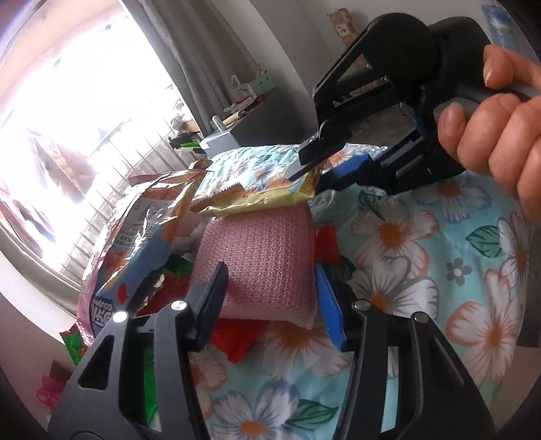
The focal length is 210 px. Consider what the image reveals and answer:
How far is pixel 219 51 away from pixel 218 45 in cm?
6.3

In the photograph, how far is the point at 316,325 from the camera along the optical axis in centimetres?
11.4

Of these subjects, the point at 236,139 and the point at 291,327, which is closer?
the point at 291,327

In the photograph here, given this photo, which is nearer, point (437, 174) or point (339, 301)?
point (339, 301)

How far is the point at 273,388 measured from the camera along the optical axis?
9.4 cm

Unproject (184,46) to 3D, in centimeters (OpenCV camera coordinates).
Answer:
(-57.2, -110.2, 92.6)

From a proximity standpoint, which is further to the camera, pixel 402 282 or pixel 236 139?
pixel 236 139

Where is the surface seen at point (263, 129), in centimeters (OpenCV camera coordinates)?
(-5.2, -51.5, 117.6)

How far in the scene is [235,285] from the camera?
123 mm

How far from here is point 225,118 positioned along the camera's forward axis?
1.19 meters

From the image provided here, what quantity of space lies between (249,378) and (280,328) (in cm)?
4.3

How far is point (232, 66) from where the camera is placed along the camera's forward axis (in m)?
1.22

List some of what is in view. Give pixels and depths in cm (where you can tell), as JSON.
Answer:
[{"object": "floral quilt", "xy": [423, 271], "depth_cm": 9.9}, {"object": "pink mesh packet", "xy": [260, 257]}, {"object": "yellow-orange snack packet", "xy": [257, 200], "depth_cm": 15.1}, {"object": "green wrapper", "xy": [78, 345]}, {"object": "red wrapper", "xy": [237, 338], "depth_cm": 12.1}, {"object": "large foil chip bag", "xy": [142, 237], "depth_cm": 14.9}]

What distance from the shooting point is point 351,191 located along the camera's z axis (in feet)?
0.58

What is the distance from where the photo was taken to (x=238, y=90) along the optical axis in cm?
123.8

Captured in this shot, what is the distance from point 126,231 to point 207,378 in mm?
146

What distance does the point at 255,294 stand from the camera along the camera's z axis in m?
0.11

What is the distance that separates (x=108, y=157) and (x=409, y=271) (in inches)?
94.34
